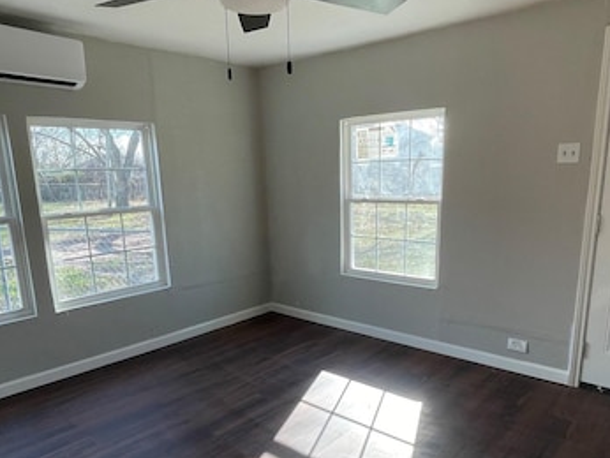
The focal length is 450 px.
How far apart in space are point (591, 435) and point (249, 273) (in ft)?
10.1

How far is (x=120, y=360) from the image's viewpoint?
350cm

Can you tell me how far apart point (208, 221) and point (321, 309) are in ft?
4.37

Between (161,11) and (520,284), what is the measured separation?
2845 mm

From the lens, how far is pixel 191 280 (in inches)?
157

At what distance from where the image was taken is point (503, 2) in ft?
9.11

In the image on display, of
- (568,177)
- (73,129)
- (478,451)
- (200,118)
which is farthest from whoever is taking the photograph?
(200,118)

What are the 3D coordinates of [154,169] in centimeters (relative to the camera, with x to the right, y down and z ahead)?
(-122, -45, 373)

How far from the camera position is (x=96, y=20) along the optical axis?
2.96 meters

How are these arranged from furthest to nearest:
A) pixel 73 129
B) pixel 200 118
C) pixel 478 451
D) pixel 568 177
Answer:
pixel 200 118
pixel 73 129
pixel 568 177
pixel 478 451

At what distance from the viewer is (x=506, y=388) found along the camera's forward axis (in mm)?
2869

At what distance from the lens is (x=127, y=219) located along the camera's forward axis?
3611 millimetres

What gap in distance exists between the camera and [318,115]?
4.02 meters

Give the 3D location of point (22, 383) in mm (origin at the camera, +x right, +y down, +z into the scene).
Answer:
(-1922, 1061, 3005)

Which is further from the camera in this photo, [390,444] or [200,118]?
[200,118]

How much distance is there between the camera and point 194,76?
391cm

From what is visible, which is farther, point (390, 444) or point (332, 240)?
point (332, 240)

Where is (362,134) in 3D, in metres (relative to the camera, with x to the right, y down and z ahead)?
(0.48, -0.76, 3.86)

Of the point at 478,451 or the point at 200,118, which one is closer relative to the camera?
the point at 478,451

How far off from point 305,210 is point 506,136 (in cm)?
185

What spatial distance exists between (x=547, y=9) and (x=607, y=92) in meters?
0.62

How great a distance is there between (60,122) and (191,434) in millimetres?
2271

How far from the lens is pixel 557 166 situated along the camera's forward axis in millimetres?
2836
